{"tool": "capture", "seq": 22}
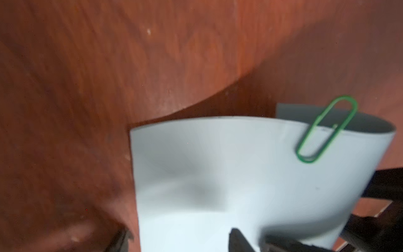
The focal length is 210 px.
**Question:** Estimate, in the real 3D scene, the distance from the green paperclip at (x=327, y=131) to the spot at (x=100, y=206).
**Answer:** 4.1 inches.

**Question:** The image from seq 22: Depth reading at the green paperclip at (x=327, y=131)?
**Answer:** 4.2 inches.

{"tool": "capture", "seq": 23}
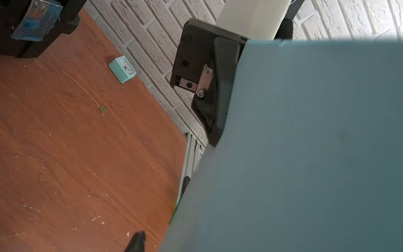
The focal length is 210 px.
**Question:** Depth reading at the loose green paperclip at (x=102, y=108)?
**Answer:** 18.0 inches.

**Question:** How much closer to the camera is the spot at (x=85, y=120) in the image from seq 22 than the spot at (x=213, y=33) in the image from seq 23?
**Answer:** 4.1 inches.

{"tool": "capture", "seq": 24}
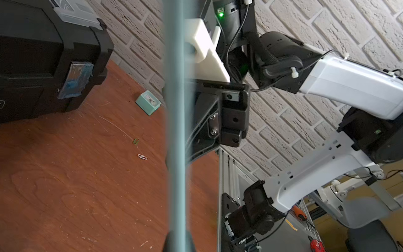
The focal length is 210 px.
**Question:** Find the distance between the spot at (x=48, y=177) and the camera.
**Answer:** 12.5 inches.

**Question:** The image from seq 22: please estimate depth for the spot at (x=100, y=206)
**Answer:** 3.2 inches.

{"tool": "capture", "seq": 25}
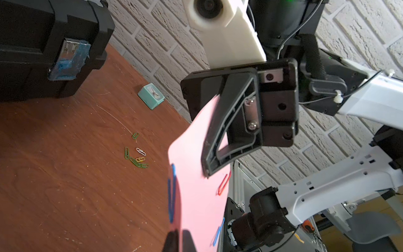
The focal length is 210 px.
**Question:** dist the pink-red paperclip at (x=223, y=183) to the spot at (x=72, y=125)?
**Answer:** 12.4 inches.

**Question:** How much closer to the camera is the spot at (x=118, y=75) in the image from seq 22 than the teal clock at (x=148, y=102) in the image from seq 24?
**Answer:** 21.5 inches.

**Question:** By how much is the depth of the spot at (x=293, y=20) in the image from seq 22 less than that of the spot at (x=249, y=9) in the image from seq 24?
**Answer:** 7.7 inches.

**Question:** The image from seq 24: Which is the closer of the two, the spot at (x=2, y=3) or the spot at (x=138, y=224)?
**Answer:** The spot at (x=2, y=3).

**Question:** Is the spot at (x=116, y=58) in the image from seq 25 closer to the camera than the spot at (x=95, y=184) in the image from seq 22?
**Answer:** No.

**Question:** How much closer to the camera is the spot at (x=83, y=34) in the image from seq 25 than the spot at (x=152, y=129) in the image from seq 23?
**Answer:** 11.8 inches.

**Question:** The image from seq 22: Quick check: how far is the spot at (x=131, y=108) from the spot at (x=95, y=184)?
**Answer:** 1.2 inches.

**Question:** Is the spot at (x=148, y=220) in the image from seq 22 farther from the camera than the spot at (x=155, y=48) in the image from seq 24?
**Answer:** No.

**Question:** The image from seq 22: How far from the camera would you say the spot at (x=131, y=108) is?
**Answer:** 2.7 inches.

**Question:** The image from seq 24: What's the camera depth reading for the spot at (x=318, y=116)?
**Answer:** 29.1 inches.

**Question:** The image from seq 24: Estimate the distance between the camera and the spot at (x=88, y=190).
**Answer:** 13.9 inches.

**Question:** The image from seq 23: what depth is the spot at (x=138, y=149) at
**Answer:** 19.8 inches.

